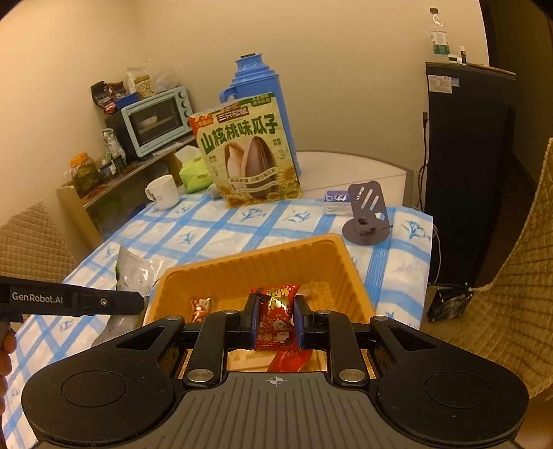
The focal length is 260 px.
If you measured from the camera, would the red snack packet located at 278,304 or point 473,284 be closer? red snack packet located at 278,304
Compute the depth of the blue thermos located at 257,84 in camera coordinates. Report lengths in inches. A rough figure will do. 21
Looking at this photo, what's the depth of point 246,203, in inches? A rough figure will do. 25
Which has the lower depth value, point 94,146 or point 456,168? point 456,168
Depth reading at point 337,215, in inches? A rough figure will do. 21
